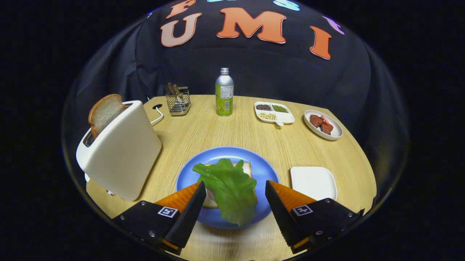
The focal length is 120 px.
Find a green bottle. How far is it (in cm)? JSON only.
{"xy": [225, 83], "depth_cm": 35.4}
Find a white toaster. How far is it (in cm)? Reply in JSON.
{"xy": [133, 137], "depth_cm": 16.2}
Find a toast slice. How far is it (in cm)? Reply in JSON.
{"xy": [209, 202], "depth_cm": 17.4}
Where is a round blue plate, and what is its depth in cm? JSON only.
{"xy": [263, 173], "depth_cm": 24.3}
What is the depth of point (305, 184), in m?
0.217
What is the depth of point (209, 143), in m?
0.323
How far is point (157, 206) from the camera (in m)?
0.064
